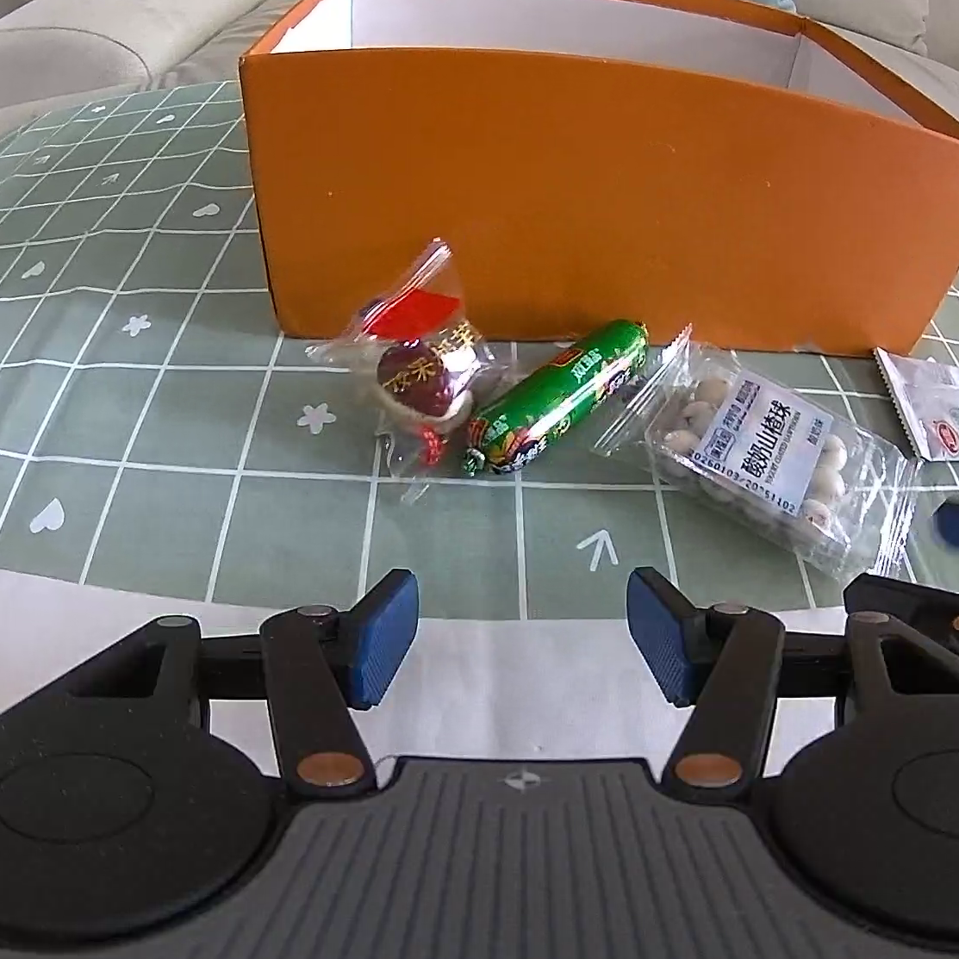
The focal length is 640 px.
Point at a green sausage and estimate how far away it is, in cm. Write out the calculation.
Position in the image: (563, 396)
Opposite edges: (535, 370), (573, 425)
Span in pixels = sqrt((573 - 535)**2 + (425 - 370)**2) = 67 px
Physical span ~ 2.2 cm
Depth = focal length * physical span / span in pixels = 640 * 2.2 / 67 = 21.0 cm
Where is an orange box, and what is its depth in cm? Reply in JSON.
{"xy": [605, 198], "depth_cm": 20.6}
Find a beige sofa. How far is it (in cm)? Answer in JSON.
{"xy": [87, 28], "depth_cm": 46.8}
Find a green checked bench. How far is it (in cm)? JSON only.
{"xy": [87, 370], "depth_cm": 22.5}
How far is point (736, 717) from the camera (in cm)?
7.0
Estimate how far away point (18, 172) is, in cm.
33.9
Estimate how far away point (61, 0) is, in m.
0.49
